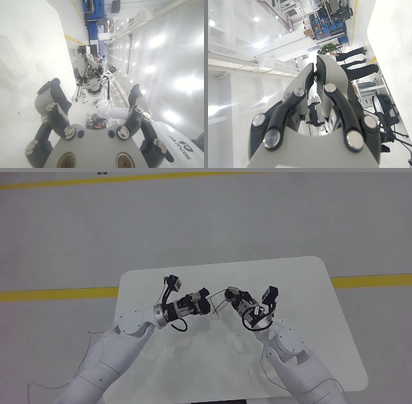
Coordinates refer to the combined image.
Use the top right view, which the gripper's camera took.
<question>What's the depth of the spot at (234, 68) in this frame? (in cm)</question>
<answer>465.6 centimetres</answer>
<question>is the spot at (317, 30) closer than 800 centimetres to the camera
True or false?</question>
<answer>True</answer>
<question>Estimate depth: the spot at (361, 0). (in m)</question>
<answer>2.017 metres</answer>
